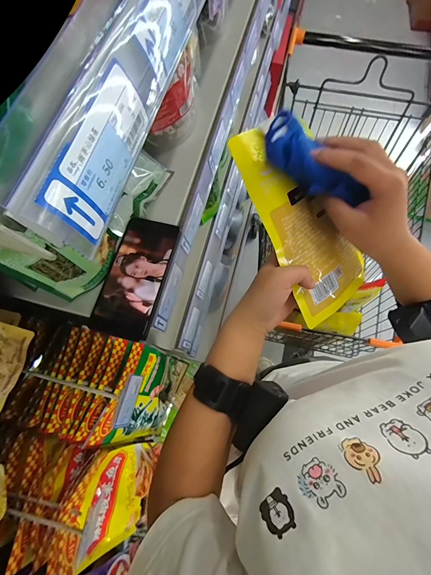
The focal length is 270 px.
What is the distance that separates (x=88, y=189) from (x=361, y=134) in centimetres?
96.6

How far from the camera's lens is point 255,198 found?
10.51 inches

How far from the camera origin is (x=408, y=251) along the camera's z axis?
28.4 centimetres

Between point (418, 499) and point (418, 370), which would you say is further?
point (418, 370)

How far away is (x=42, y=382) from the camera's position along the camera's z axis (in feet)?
1.62

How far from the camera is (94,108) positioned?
13.9 centimetres

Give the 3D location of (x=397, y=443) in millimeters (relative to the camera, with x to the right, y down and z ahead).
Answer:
(109, 94, 163)

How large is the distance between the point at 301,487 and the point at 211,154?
1.443 ft

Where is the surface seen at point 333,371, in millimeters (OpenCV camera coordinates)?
(117, 83, 267)

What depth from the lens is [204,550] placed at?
7.80 inches

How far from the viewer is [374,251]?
11.30 inches

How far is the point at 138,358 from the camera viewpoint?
517mm

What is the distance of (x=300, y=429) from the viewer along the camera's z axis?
7.59 inches

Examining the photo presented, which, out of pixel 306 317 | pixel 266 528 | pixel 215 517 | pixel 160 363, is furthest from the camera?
pixel 160 363

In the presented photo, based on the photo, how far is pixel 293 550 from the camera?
13.9 cm

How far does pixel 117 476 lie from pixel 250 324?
47.0 centimetres

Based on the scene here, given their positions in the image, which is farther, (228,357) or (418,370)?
(228,357)

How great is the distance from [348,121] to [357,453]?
930 millimetres

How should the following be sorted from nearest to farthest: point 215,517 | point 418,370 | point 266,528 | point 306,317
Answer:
1. point 266,528
2. point 418,370
3. point 215,517
4. point 306,317

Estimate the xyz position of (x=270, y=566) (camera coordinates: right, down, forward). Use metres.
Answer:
(0.029, 0.144, 0.140)

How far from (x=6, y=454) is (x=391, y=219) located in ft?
2.23

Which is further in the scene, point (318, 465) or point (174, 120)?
point (174, 120)

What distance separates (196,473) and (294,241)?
252mm
